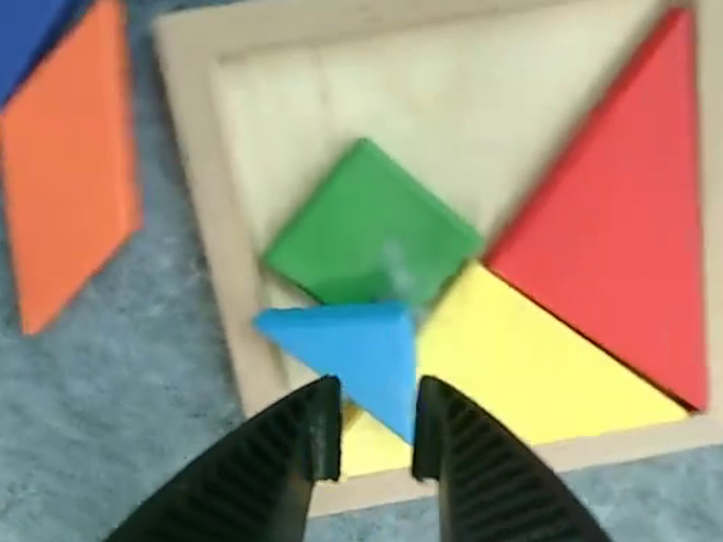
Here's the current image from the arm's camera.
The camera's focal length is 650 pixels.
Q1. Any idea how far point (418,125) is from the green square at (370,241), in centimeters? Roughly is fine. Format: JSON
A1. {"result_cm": 3}

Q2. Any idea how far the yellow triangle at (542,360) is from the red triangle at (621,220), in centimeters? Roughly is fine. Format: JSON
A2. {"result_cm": 4}

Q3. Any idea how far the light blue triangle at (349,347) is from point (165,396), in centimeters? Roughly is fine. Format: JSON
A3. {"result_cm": 5}

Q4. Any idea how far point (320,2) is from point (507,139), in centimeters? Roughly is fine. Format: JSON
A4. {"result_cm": 5}

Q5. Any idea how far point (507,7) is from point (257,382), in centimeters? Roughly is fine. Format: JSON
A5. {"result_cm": 10}

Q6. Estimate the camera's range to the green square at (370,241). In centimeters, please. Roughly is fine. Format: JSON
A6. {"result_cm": 14}

